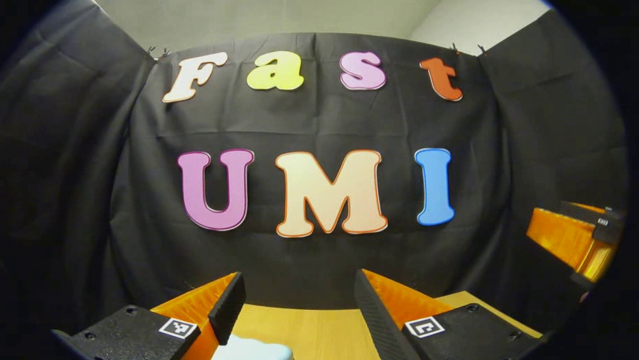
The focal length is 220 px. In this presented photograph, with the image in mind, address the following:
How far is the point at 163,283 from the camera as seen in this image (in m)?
0.657

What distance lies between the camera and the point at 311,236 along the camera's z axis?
2.215 feet

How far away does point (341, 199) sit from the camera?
68.3 cm

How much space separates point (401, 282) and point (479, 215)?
1.379 ft

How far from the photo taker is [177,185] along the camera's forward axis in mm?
690

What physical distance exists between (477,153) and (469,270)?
1.696 feet

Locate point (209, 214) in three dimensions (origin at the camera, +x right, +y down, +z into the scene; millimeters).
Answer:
(-374, 137, 672)

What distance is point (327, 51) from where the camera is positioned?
2.575ft

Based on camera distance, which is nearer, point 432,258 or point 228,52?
point 432,258

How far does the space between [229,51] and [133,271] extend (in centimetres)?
124.1

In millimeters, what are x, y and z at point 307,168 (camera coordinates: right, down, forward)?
(-39, -42, 690)

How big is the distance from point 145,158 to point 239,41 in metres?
0.761

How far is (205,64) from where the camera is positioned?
79.3 cm

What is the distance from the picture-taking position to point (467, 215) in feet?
2.239

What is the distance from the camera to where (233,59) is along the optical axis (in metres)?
0.790

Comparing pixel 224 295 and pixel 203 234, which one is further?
pixel 203 234

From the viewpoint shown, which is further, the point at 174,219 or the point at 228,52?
the point at 228,52
